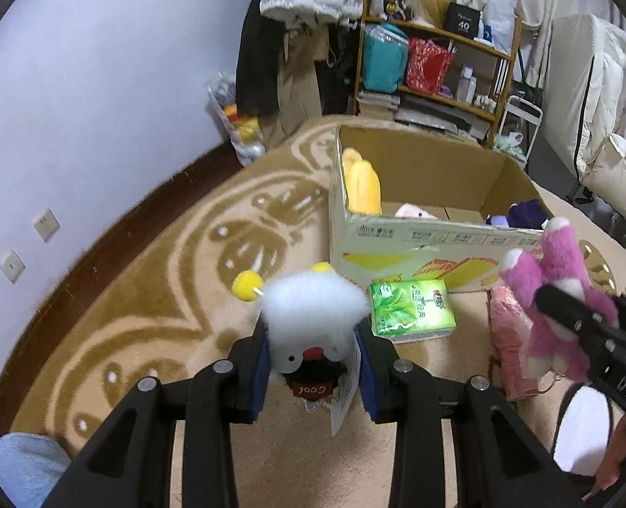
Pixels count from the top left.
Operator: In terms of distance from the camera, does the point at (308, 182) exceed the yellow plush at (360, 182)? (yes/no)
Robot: yes
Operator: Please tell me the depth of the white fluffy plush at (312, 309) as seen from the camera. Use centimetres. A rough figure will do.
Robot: 10 cm
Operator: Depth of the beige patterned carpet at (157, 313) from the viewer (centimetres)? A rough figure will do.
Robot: 23 cm
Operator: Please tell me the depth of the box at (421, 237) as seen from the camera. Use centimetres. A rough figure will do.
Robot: 18 cm
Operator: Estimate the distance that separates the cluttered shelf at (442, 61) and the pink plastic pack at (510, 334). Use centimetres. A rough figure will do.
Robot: 112 cm
